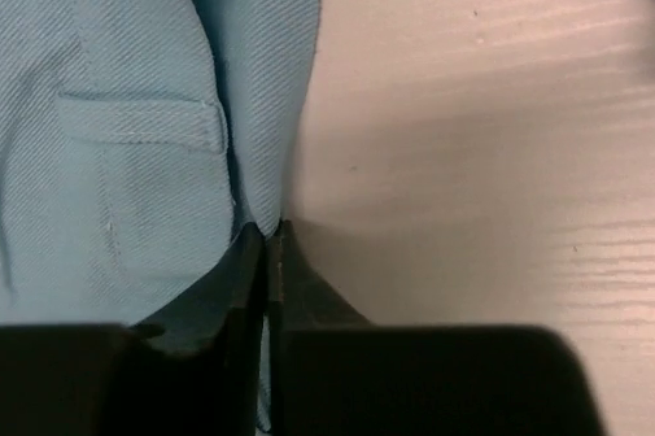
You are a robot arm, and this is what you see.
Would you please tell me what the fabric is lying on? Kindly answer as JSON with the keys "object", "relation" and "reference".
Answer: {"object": "fabric", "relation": "on", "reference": "pale wood-grained surface"}
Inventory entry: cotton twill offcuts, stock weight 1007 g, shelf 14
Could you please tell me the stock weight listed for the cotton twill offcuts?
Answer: 1007 g
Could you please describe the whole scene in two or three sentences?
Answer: A piece of light blue fabric with a diagonal weave and stitched seams lies on the left side of a pale, wood-grained surface. The dark fingers of a gripper reach in from the bottom, with their tips meeting at the edge of the fabric. The right side of the surface is mostly bare, with a soft shadow across it.
How far would the fingers have to move in a straight line to touch the point at column 261, row 110?
Answer: The Euclidean distance from the gripper fingertips to the point at column 261, row 110 is 3.7 cm.
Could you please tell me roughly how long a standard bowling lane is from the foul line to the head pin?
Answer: A standard bowling lane is 60 feet, or about 18.3 metres, from the foul line to the head pin.
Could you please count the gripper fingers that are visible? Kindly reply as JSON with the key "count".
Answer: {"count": 2}
